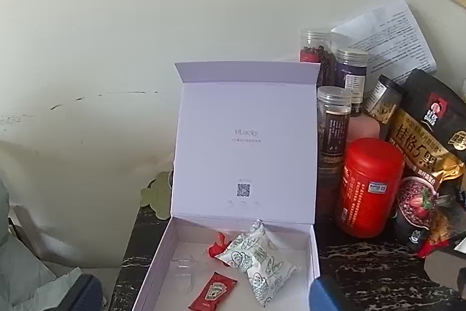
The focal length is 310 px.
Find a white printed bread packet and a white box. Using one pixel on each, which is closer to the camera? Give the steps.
White printed bread packet: at (251, 254), depth ≈ 40.4 cm
White box: at (248, 118), depth ≈ 47.7 cm
Compare the depths: 40.4 < 47.7
Closer: white printed bread packet
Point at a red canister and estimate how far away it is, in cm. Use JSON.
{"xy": [373, 163], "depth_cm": 41.6}
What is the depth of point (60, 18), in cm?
50.8
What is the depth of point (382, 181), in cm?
41.6
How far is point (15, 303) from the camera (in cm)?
66.0
